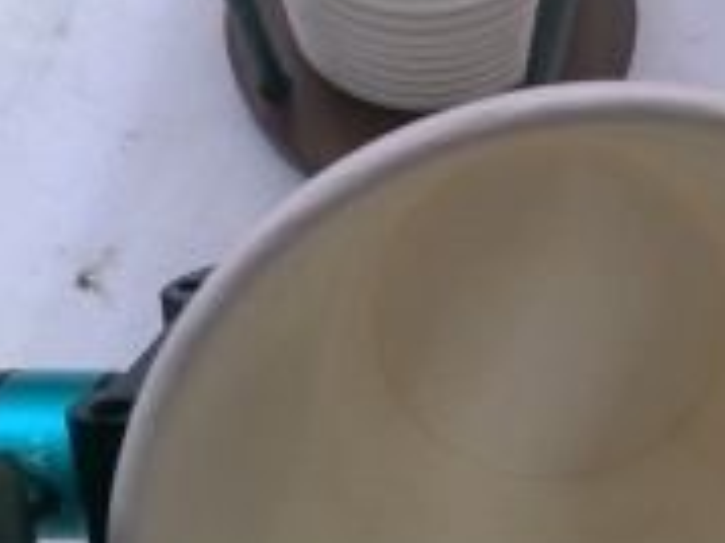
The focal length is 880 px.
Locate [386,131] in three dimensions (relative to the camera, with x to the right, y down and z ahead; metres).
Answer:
(0.007, -0.034, 0.219)

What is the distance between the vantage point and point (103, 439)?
8.3 cm

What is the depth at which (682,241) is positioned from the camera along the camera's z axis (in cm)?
11.1

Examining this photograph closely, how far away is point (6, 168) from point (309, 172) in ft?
0.265

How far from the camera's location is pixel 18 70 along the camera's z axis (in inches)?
9.84

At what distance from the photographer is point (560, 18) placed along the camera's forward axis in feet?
0.524

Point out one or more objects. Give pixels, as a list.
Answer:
- paper cup (609,472)

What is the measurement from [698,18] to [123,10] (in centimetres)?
15.9

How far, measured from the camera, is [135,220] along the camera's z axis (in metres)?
0.232

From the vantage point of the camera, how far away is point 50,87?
0.810ft

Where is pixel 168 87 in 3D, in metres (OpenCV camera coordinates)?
(-0.051, -0.049, 0.244)

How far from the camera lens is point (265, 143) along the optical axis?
23.5cm

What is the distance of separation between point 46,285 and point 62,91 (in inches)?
2.16

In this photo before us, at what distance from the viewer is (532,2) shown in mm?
190
